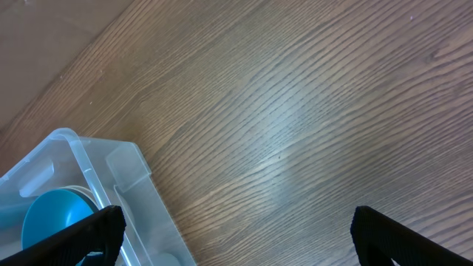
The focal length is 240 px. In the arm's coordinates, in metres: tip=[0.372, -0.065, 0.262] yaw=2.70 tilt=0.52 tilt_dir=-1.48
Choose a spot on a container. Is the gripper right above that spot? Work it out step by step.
Container: pixel (94, 167)
Where the gripper would land: (286, 157)
Gap right in the picture ≈ -0.229 m
Gap up in the picture ≈ -0.009 m
Picture right, in the arm's axes = (cos(yaw), sin(yaw)) = (cos(2.70), sin(2.70)) = (-0.904, 0.427)
Picture up, in the arm's axes = (-sin(yaw), cos(yaw)) = (-0.427, -0.904)
Move = gap right · picture right + gap up · picture up = -0.229 · (-0.904, 0.427) + (-0.009) · (-0.427, -0.904) = (0.211, -0.090) m
Goal = tip + move = (0.372, -0.065) + (0.211, -0.090) = (0.583, -0.155) m
Distance to move = √(0.211² + (-0.090)²) = 0.229 m
Lined up (within 0.02 m)? 0.229 ≥ 0.02, so no
